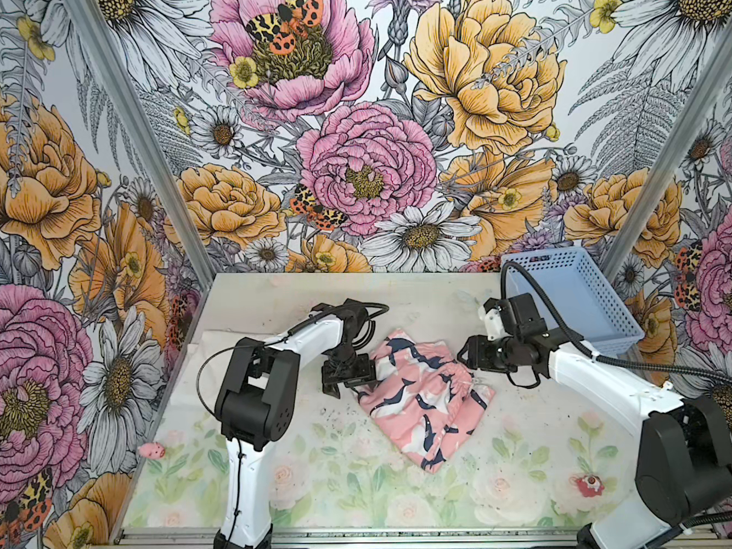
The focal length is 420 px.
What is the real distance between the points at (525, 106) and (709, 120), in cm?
37.9
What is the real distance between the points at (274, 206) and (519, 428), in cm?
82.0
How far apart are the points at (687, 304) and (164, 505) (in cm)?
120.0
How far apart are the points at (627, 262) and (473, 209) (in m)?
0.47
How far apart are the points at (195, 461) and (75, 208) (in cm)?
54.2
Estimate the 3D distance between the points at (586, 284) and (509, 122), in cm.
52.5
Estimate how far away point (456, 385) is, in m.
0.95
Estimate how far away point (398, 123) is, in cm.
93.5
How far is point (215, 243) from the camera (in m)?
1.19
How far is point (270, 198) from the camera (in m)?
1.07
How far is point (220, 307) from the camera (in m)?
1.18
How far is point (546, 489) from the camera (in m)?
0.85
